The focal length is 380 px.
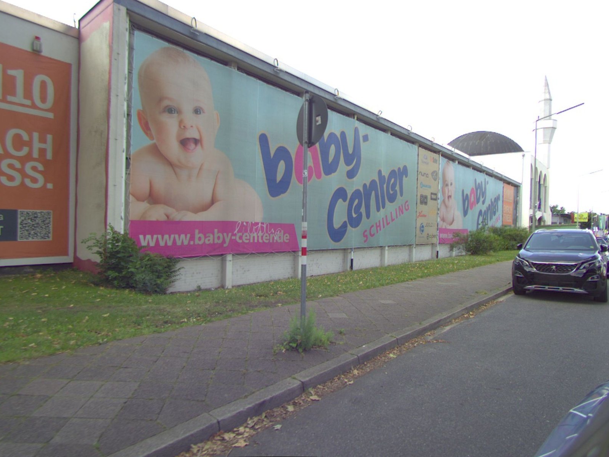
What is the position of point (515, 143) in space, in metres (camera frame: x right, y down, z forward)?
(32.25, -12.66, 60.32)

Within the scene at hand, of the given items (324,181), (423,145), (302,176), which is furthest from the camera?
(423,145)

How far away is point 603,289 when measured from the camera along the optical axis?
420 inches

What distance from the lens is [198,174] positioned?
37.2ft

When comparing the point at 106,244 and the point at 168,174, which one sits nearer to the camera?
the point at 106,244

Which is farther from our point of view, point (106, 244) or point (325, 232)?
point (325, 232)

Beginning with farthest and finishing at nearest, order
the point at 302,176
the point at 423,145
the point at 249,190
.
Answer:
the point at 423,145 > the point at 302,176 > the point at 249,190

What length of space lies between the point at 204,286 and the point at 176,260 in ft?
5.22

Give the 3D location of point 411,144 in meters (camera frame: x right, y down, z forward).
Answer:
(6.35, -4.83, 23.10)

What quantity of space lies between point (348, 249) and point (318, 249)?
2.21m

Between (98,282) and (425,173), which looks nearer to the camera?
(98,282)

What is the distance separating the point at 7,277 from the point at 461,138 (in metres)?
65.2

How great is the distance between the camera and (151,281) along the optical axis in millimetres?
8291

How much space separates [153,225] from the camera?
10242 millimetres

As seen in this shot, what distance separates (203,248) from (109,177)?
3.56 meters

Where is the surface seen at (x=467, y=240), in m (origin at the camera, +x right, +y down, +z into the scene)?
(9.75, 0.66, 23.41)

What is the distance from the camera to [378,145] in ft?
65.5

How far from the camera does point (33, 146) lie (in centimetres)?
956

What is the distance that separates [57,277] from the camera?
8862 mm

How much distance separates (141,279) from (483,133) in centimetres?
6432

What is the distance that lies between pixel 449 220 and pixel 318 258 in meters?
15.7

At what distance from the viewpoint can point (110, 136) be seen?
8993 millimetres

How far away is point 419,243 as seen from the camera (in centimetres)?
2510
